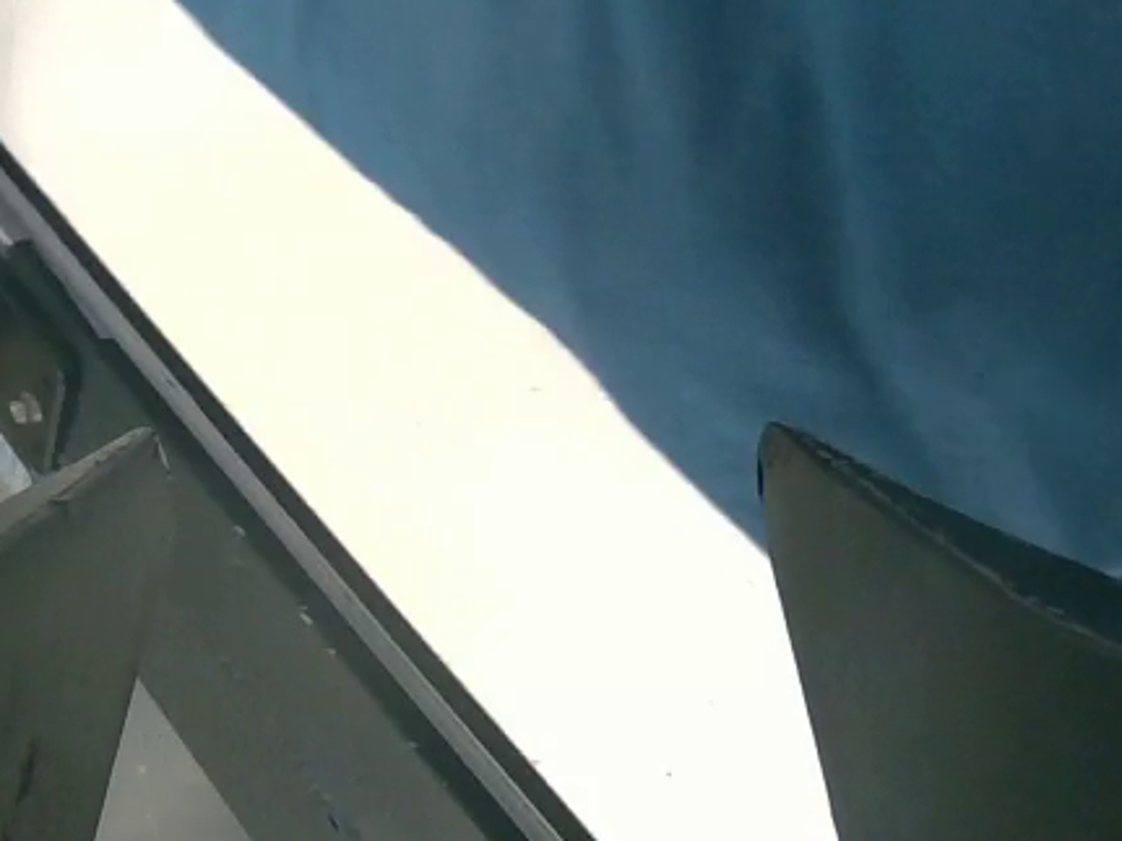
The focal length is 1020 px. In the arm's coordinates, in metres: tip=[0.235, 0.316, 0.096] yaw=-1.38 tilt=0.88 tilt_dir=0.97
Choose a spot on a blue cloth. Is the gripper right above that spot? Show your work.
Blue cloth: pixel (834, 45)
Where the gripper would land: (664, 358)
Gap right in the image ≈ 0.025 m
Gap up in the image ≈ 0.056 m
Image right, in the arm's axes = (cos(yaw), sin(yaw)) = (cos(-1.38), sin(-1.38)) = (0.190, -0.982)
Image up, in the arm's axes = (-sin(yaw), cos(yaw)) = (0.982, 0.190)
Move = gap right · image right + gap up · image up = 0.025 · (0.190, -0.982) + 0.056 · (0.982, 0.190) = (0.060, -0.014) m
New position = tip + move = (0.235, 0.316) + (0.060, -0.014) = (0.295, 0.302) m
Length of the move = √(0.060² + (-0.014)²) = 0.062 m
Lined up (within 0.02 m)? 0.062 ≥ 0.02, so no
